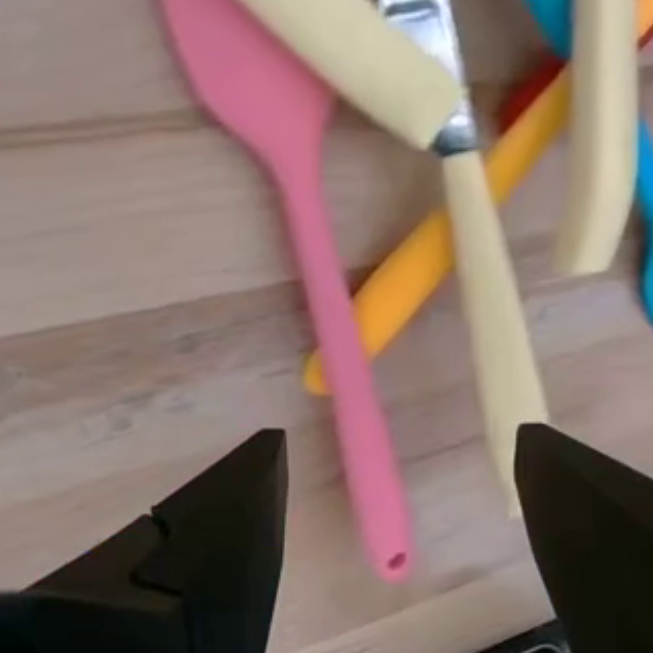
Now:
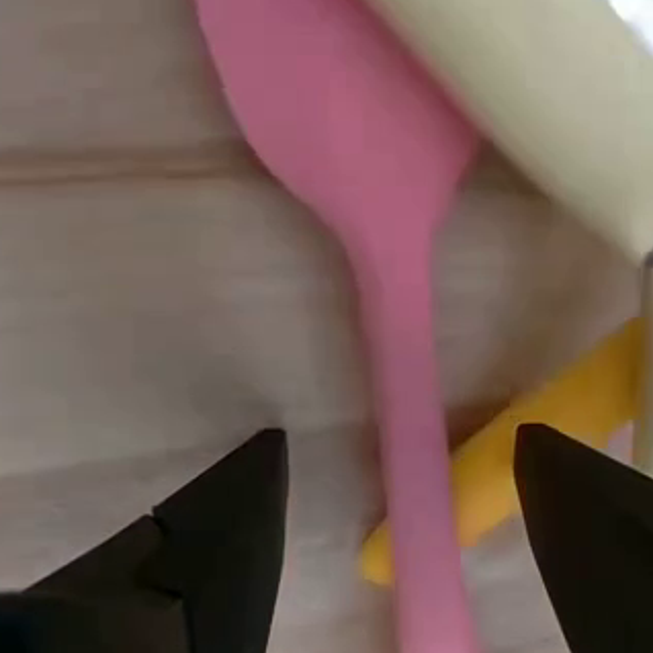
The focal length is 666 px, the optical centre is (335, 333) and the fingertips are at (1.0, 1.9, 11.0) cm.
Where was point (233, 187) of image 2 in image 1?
[201, 134]
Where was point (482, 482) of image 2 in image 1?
[372, 317]
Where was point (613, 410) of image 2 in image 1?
[438, 263]
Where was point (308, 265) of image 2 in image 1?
[248, 180]
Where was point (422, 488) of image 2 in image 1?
[337, 327]
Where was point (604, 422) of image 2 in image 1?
[434, 272]
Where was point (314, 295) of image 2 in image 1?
[254, 200]
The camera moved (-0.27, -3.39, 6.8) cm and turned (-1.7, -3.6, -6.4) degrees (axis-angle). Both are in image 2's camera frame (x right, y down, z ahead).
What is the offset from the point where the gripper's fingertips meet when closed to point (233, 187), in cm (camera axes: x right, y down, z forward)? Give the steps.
In image 1: (201, 134)
Lens distortion: small
Corrected for the turn = (201, 134) rotated by (1.7, 3.6, 6.4) degrees = (267, 103)
Shift in y = 103 - 187 = -84 px
Pixels from centre = 103 - 333 = -230 px
Depth = (focal length · move down - pixels from centre · move ahead) / shift = (666 · (-3.39) - (-230) · 6.8) / (-84) = (-2257.74 - (-1564)) / (-84) = -693.74 / (-84) = 8.3 cm
Right of the camera = (x - centre x) · depth / focal length = (233 - 335) · 8.3 / 666 = -1.3 cm
Down from the camera = (y - centre y) · depth / focal length = (187 - 333) · 8.3 / 666 = -1.8 cm
From the fingertips = (right, down, depth) - fingertips = (-1.3, -1.8, 8.3) - (1.0, 1.9, 11.0) = (-2.3, -3.7, -2.7) cm
Between the fingers? no
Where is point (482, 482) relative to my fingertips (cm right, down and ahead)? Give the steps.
In image 1: (372, 317)
Lens distortion: small
Corrected for the turn = (372, 317) rotated by (1.7, 3.6, 6.4) degrees = (417, 304)
Shift in y = 304 - 482 = -178 px
Pixels from centre = 304 - 333 = -29 px
Depth = (focal length · move down - pixels from centre · move ahead) / shift = (666 · (-3.39) - (-29) · 6.8) / (-178) = (-2257.74 - (-197.2)) / (-178) = -2060.54 / (-178) = 11.6 cm
Right of the camera = (x - centre x) · depth / focal length = (482 - 335) · 11.6 / 666 = 2.6 cm
Down from the camera = (y - centre y) · depth / focal length = (482 - 333) · 11.6 / 666 = 2.6 cm
From the fingertips = (right, down, depth) - fingertips = (2.6, 2.6, 11.6) - (1.0, 1.9, 11.0) = (1.6, 0.7, 0.6) cm
Between the fingers? yes
